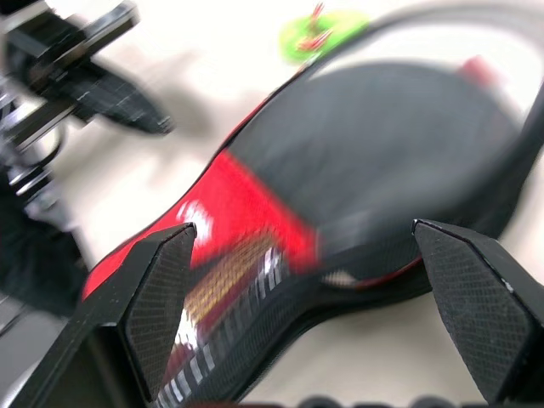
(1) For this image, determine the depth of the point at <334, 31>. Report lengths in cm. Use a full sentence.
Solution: The camera sees the point at <334, 31> at a depth of 26.8 cm.
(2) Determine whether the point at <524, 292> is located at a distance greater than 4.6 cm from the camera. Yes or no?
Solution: yes
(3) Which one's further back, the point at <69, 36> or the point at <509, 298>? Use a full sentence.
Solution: Between the point at <509, 298> and the point at <69, 36>, the one that lies farther from the camera is the point at <69, 36>.
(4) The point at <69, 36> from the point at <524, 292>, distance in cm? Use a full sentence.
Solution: In the real scene, the point at <69, 36> and the point at <524, 292> are separated by 25.1 cm, point to point.
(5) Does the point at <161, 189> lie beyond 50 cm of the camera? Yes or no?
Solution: no
